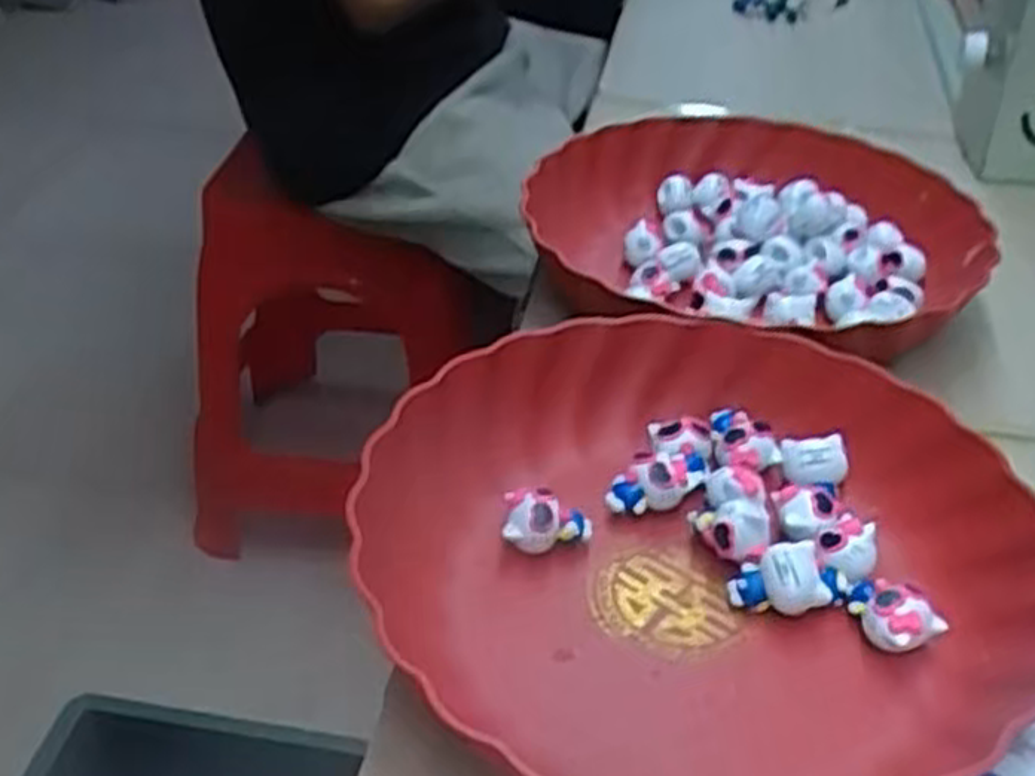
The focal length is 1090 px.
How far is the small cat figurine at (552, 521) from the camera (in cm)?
43.1
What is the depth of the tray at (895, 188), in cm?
59.5
